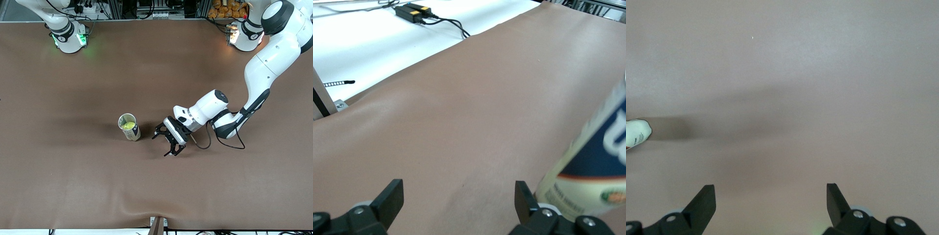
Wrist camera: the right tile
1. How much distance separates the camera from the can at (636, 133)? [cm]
51 cm
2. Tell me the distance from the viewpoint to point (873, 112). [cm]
56 cm
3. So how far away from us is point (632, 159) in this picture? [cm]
60 cm
